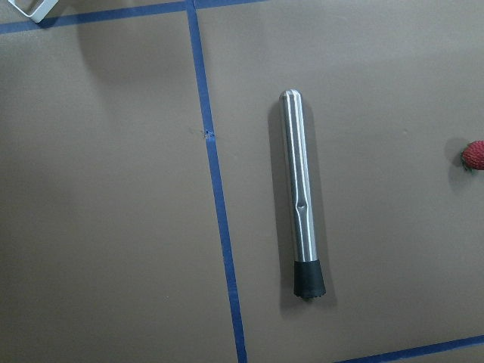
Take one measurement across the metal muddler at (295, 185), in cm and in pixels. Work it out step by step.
Physical size ≈ 20.5 cm
Edges: (284, 91), (310, 297)
Size in pixels = √((310 − 284)² + (297 − 91)²) = 208 px
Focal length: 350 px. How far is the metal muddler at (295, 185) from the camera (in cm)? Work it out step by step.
Depth = focal length × physical size / size in pixels = 350 × 20.5 / 208 = 34.5 cm
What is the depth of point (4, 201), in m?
0.351
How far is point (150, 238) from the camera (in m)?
0.360
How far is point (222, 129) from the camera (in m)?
0.363
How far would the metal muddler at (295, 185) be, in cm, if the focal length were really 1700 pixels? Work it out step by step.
Depth = focal length × physical size / size in pixels = 1700 × 20.5 / 208 = 167.5 cm
